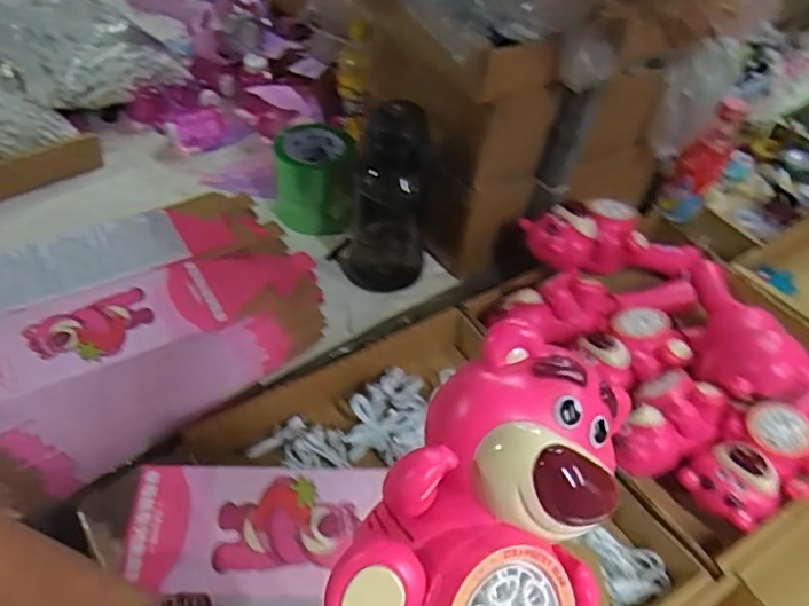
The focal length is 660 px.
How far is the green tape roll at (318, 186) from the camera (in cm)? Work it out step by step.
Endpoints: (316, 122), (316, 236)
Real size ≈ 15.7 cm
Size in the image = 236 - 122 = 114 px
Distance from the camera = focal length * real size / size in the image = 660 * 15.7 / 114 = 90.9 cm
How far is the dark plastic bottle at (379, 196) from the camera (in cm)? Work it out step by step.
Endpoints: (415, 103), (370, 291)
Real size ≈ 23.0 cm
Size in the image = sqrt((415 - 370)^2 + (291 - 103)^2) = 193 px
Distance from the camera = focal length * real size / size in the image = 660 * 23.0 / 193 = 78.7 cm
